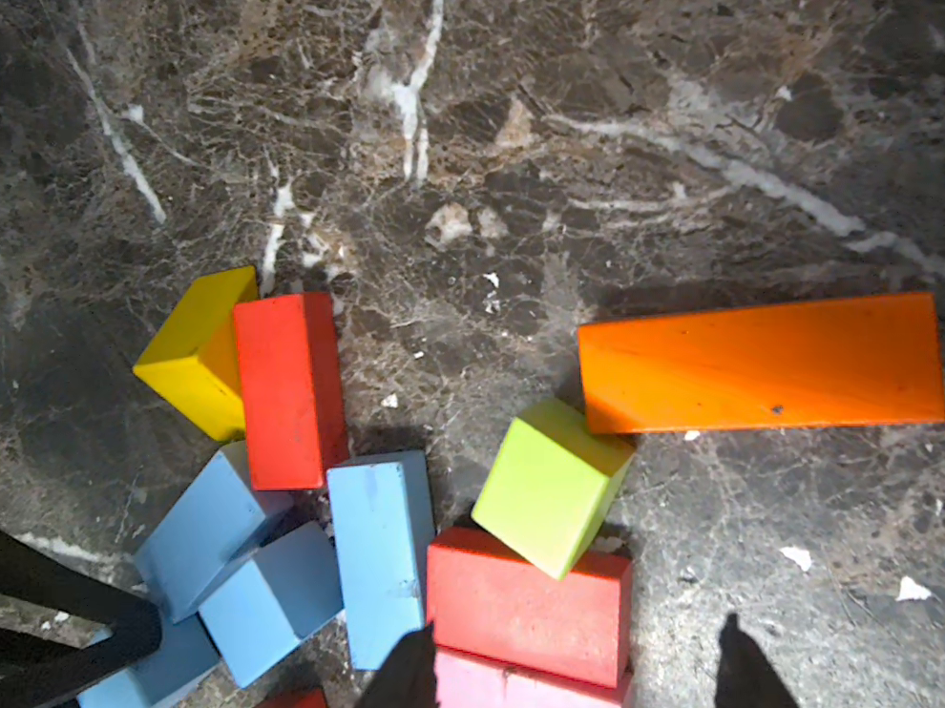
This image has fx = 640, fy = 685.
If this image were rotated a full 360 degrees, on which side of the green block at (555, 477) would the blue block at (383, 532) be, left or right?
left
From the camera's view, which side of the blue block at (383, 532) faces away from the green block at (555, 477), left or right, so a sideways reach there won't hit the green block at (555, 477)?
left
